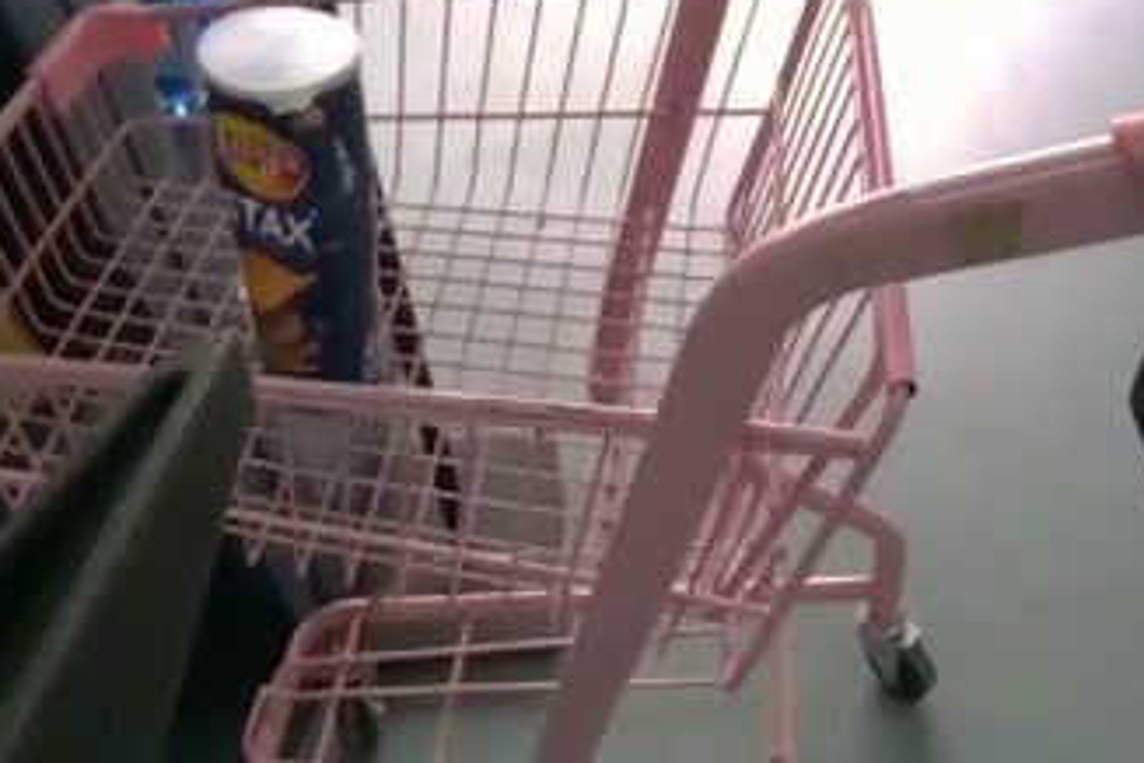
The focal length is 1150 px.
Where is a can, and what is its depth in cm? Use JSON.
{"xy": [278, 50], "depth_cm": 48.9}
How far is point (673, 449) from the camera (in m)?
0.370
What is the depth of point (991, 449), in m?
1.342
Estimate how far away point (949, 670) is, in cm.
117.2
